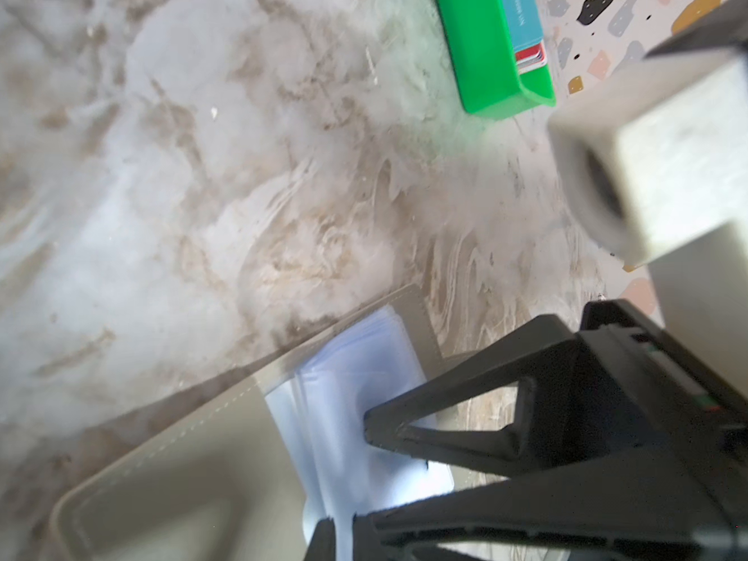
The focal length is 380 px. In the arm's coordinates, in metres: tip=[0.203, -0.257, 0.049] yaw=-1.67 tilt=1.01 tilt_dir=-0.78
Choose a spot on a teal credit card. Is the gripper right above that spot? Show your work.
Teal credit card: at (528, 27)
Spot straight below the gripper: (262, 525)
Gap right in the picture ≈ 0.163 m
Gap up in the picture ≈ 0.277 m
Picture right, in the arm's axes = (cos(yaw), sin(yaw)) = (cos(-1.67), sin(-1.67)) = (-0.099, -0.995)
Picture up, in the arm's axes = (-sin(yaw), cos(yaw)) = (0.995, -0.099)
Move = gap right × picture right + gap up × picture up = 0.163 × (-0.099, -0.995) + 0.277 × (0.995, -0.099) = (0.259, -0.190) m
Target = tip + move = (0.203, -0.257) + (0.259, -0.190) = (0.462, -0.447) m
Distance to move = √(0.259² + (-0.190)²) = 0.321 m
Lined up (within 0.02 m)? 0.321 ≥ 0.02, so no
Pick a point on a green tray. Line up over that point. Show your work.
Green tray: at (498, 93)
Spot straight below the gripper: (262, 525)
Gap right in the picture ≈ 0.152 m
Gap up in the picture ≈ 0.232 m
Picture right, in the arm's axes = (cos(yaw), sin(yaw)) = (cos(-1.67), sin(-1.67)) = (-0.099, -0.995)
Picture up, in the arm's axes = (-sin(yaw), cos(yaw)) = (0.995, -0.099)
Move = gap right × picture right + gap up × picture up = 0.152 × (-0.099, -0.995) + 0.232 × (0.995, -0.099) = (0.216, -0.174) m
Target = tip + move = (0.203, -0.257) + (0.216, -0.174) = (0.419, -0.431) m
Distance to move = √(0.216² + (-0.174)²) = 0.277 m
Already lined up (within 0.02 m)? 0.277 ≥ 0.02, so no
